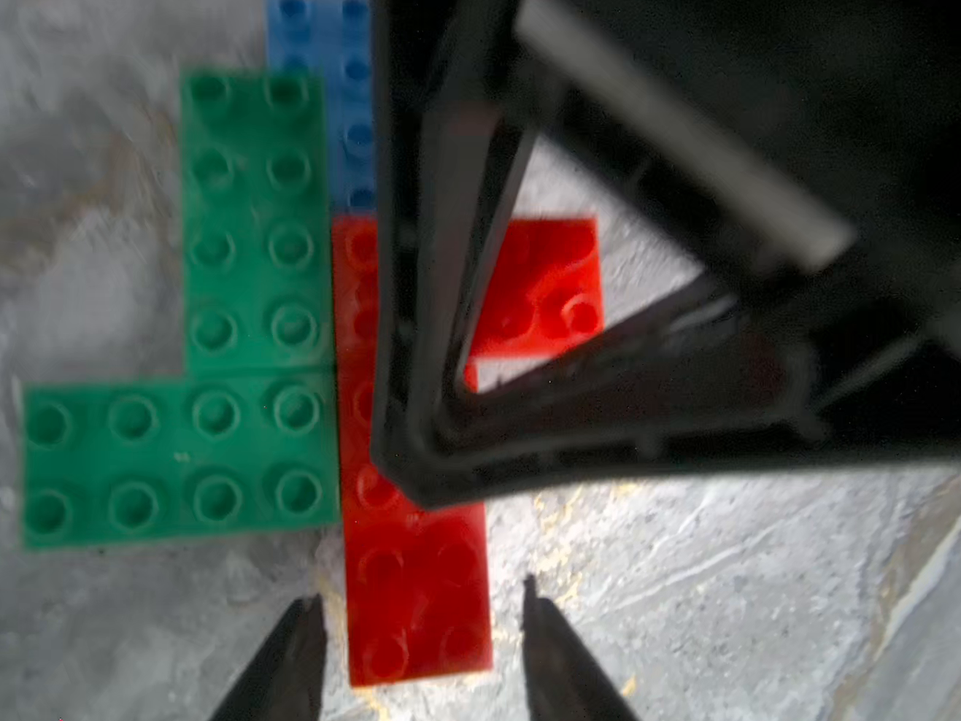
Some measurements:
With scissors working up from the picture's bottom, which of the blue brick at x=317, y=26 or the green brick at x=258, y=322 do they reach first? the green brick
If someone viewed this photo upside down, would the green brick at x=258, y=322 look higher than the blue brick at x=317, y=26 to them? yes
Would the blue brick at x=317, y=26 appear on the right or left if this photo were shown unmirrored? left
